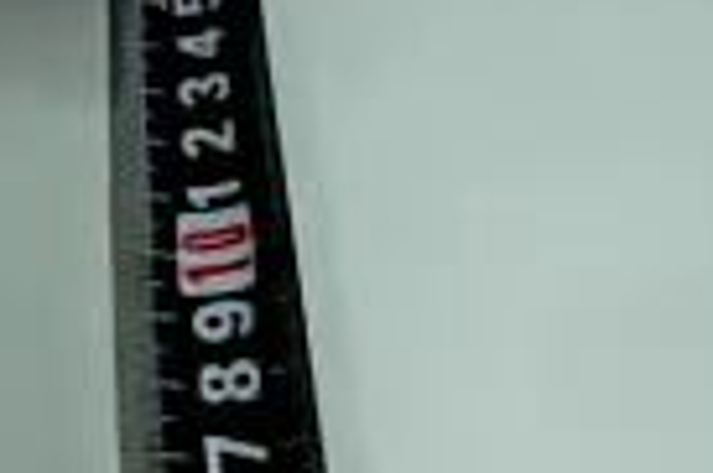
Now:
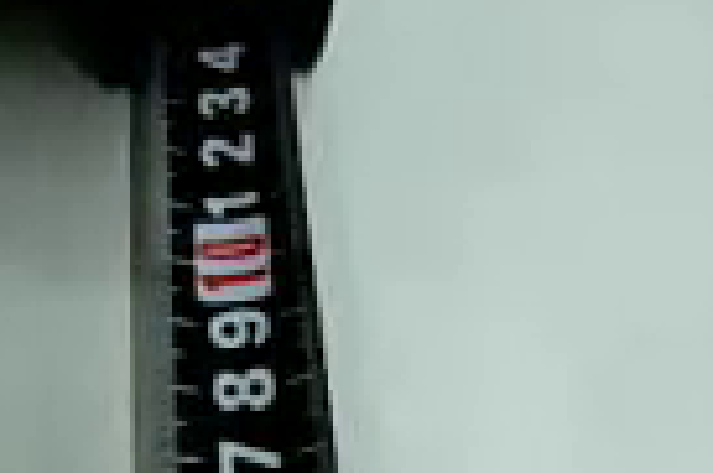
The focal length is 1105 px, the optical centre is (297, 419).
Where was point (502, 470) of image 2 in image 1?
[450, 275]
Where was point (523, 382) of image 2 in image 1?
[469, 200]
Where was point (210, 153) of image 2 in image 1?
out of view
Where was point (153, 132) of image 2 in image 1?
out of view
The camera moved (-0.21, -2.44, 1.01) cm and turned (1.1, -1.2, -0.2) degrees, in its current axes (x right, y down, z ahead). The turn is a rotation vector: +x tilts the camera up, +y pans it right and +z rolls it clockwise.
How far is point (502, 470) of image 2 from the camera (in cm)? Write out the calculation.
Same point in image 1: (450, 275)
Lens distortion: small
With the camera's turn undone = (450, 275) rotated by (-1.1, 1.2, 0.2) degrees = (474, 297)
Disparity in y = 297 − 470 = -173 px
Pixels from centre = 297 − 419 = -122 px
Depth = (focal length × move down − pixels from centre × move ahead) / disparity = (1105 × (-2.44) − (-122) × 1.01) / (-173) = (-2696.2 − (-123.22)) / (-173) = -2572.98 / (-173) = 14.9 cm
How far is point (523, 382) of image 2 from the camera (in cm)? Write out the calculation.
Same point in image 1: (469, 200)
Lens distortion: small
With the camera's turn undone = (469, 200) rotated by (-1.1, 1.2, 0.2) degrees = (493, 222)
Disparity in y = 222 − 382 = -160 px
Pixels from centre = 222 − 419 = -197 px
Depth = (focal length × move down − pixels from centre × move ahead) / disparity = (1105 × (-2.44) − (-197) × 1.01) / (-160) = (-2696.2 − (-198.97)) / (-160) = -2497.23 / (-160) = 15.6 cm
